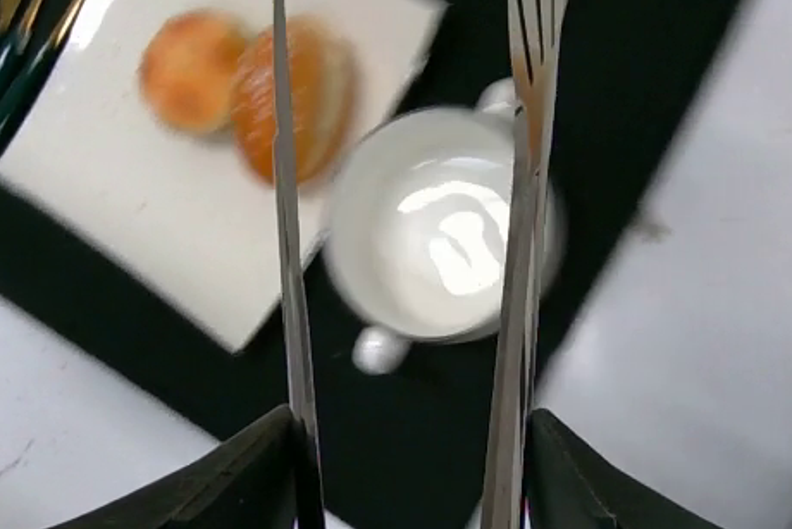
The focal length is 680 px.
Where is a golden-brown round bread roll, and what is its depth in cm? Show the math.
Location: (188, 64)
Opposite edges: (176, 127), (203, 10)
Apparent size = √((203 - 176)² + (127 - 10)²) = 120 px
Physical size ≈ 6.4 cm
Depth = focal length × physical size / apparent size = 680 × 6.4 / 120 = 36.3 cm
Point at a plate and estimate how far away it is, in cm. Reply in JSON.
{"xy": [166, 202], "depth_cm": 39.3}
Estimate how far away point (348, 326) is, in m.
0.363
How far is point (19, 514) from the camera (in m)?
0.440
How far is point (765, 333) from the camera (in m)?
0.320
